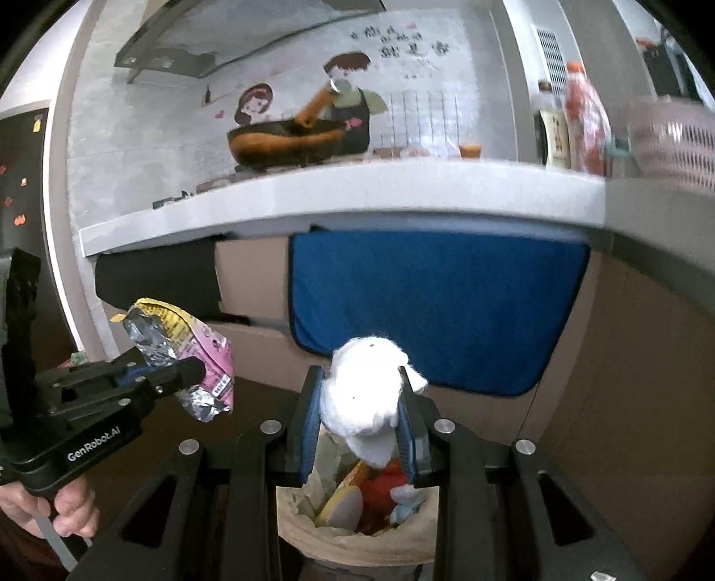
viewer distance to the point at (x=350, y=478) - 0.349 m.
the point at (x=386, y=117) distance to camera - 0.719 m.
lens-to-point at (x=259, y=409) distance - 0.419 m.
